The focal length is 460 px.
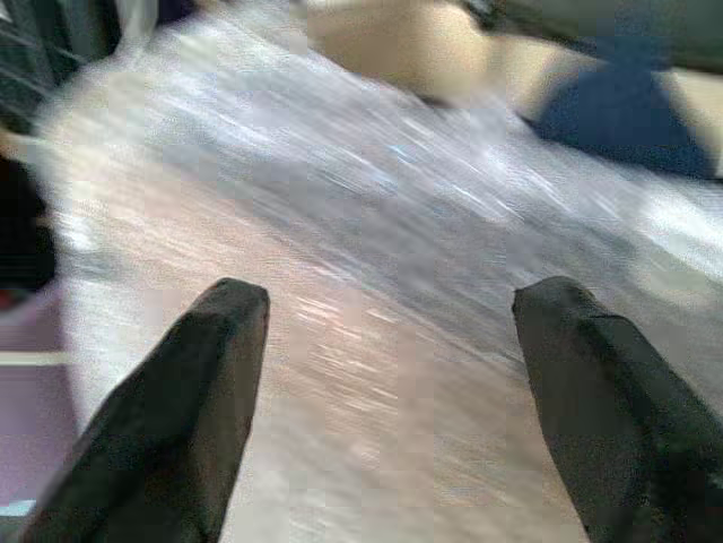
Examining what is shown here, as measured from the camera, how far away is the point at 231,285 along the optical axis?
9.0 centimetres

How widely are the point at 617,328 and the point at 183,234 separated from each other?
154mm

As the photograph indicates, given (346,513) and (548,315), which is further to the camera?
(346,513)

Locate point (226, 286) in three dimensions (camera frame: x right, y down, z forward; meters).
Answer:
(-0.026, 0.004, 0.089)

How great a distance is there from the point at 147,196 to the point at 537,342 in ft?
0.53

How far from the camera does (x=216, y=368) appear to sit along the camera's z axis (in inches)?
2.59

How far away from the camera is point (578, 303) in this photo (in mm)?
81

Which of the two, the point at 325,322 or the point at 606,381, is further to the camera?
the point at 325,322

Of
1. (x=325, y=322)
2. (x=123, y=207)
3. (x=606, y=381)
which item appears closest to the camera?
(x=606, y=381)

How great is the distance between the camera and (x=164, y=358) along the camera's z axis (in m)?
0.07

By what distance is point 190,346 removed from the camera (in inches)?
2.71

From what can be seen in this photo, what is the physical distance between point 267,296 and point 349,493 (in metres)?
0.07

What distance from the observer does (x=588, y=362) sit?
70mm

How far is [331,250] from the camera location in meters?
0.14

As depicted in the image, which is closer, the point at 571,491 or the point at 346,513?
the point at 571,491

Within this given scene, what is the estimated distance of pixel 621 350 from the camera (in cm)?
6.7

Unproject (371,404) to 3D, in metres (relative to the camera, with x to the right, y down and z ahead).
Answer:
(0.003, 0.039, 0.128)

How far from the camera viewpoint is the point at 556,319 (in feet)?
0.27

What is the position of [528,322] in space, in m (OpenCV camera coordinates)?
(0.035, 0.012, 0.096)

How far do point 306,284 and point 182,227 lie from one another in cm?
7.0

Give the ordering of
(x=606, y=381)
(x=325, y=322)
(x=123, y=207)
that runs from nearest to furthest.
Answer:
(x=606, y=381) → (x=325, y=322) → (x=123, y=207)

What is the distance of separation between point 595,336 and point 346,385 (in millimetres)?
76
